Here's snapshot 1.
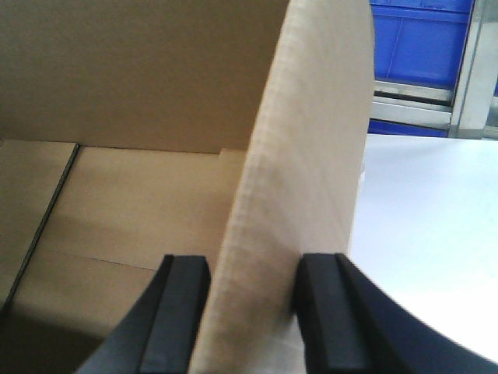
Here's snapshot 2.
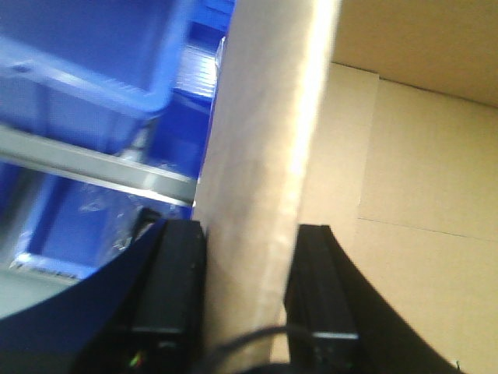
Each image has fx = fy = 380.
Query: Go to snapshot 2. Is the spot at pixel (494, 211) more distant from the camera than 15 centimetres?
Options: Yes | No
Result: Yes
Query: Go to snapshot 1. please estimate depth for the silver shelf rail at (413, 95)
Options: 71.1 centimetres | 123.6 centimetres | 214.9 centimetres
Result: 71.1 centimetres
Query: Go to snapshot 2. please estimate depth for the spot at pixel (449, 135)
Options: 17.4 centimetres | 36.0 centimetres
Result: 36.0 centimetres
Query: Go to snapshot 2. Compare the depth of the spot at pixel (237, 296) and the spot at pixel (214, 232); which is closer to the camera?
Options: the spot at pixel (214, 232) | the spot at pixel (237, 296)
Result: the spot at pixel (237, 296)
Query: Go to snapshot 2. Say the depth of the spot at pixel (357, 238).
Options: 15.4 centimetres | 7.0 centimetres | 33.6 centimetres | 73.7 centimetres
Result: 33.6 centimetres
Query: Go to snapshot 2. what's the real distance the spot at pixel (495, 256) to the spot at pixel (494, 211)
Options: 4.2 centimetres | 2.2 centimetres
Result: 4.2 centimetres
